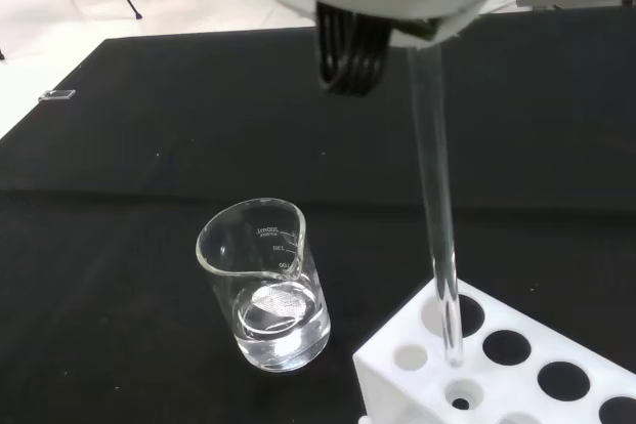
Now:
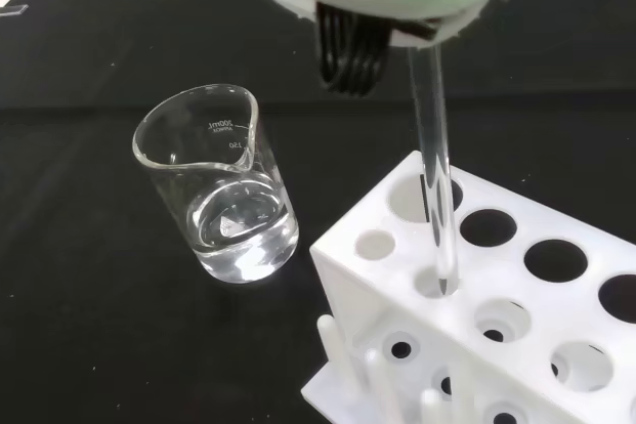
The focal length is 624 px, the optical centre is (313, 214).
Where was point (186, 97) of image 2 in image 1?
[242, 207]
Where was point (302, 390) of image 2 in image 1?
out of view
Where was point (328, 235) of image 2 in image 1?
[369, 343]
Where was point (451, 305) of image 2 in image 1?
[476, 416]
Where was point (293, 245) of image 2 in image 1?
[325, 337]
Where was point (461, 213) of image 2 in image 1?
[483, 332]
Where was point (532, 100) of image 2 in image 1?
[539, 214]
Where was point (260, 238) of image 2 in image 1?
[297, 331]
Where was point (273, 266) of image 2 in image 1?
[308, 357]
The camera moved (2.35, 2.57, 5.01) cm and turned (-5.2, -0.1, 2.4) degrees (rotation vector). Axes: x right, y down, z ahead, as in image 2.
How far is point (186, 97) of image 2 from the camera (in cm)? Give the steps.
In image 1: (242, 207)
Lens distortion: small
Corrected for the turn = (242, 207) rotated by (5.2, 0.1, -2.4) degrees = (241, 153)
Shift in y = 153 - 97 = 56 px
Pixels from centre = 153 - 214 = -61 px
Depth = (focal length * move down - pixels from centre * move ahead) / shift = (624 * 2.57 - (-61) * 5.01) / 56 = (1603.68 - (-305.61)) / 56 = 1909.29 / 56 = 34.1 cm
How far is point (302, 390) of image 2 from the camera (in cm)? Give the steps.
In image 1: out of view, so can't triangulate
Depth by eye ≈ 31.0 cm
